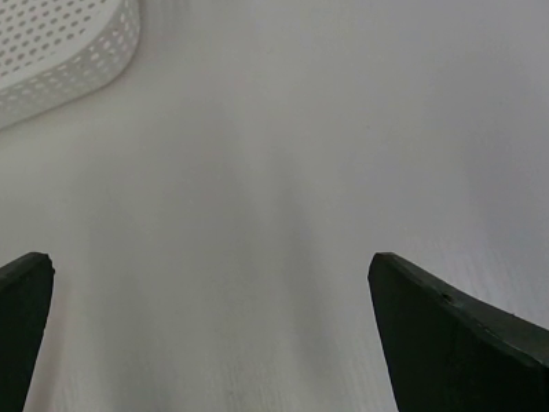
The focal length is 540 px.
1. Does the gap between the lens and pixel (x=3, y=258) exceed 20 cm?
A. No
B. Yes
B. Yes
2. Looking at this photo, would you say pixel (x=541, y=321) is nearer to the camera than pixel (x=183, y=55)?
A. No
B. Yes
B. Yes
3. How far does pixel (x=3, y=258) sit from pixel (x=183, y=55)?
A. 20.9 cm
B. 33.0 cm
A. 20.9 cm
4. Estimate the distance from the camera to pixel (x=205, y=84).
A. 77.4 cm
B. 148.6 cm
C. 40.3 cm
C. 40.3 cm
5. Report the depth value at pixel (x=141, y=229).
A. 19.9 cm
B. 38.5 cm
B. 38.5 cm
